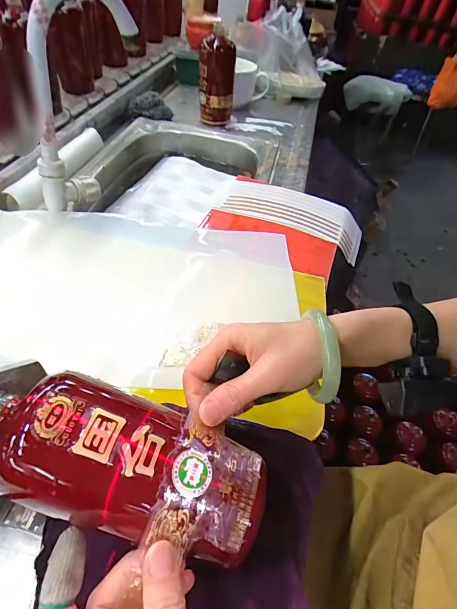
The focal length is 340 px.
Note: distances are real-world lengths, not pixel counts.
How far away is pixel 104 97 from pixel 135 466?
86.3 centimetres

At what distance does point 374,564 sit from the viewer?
33.4 centimetres

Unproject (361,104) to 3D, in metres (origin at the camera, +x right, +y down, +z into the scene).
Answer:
(0.907, -1.359, 2.322)

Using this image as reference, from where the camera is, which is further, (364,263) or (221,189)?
(364,263)

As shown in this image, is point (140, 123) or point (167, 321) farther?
point (140, 123)

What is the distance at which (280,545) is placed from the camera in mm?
257

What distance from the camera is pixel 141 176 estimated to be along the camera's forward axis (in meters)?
0.729

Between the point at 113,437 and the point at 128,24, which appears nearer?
the point at 113,437

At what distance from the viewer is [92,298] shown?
60.2cm

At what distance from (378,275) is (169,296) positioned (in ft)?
4.652

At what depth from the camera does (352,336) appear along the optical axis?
0.275 metres

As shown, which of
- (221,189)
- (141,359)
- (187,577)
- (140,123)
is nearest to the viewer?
(187,577)

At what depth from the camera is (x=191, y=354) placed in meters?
0.383

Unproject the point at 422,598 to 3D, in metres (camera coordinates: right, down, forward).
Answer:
(0.121, 0.183, 0.214)

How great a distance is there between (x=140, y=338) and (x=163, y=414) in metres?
0.402

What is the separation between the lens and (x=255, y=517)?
8.92 inches

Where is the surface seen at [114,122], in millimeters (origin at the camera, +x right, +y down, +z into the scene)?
(-262, -418, 781)

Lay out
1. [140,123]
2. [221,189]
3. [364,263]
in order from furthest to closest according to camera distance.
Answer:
1. [364,263]
2. [140,123]
3. [221,189]

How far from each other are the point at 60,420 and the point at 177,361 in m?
0.184

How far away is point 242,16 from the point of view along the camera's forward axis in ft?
3.820

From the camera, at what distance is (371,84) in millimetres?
2338

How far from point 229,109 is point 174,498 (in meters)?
0.820

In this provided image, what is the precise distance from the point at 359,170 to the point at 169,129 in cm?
174.9
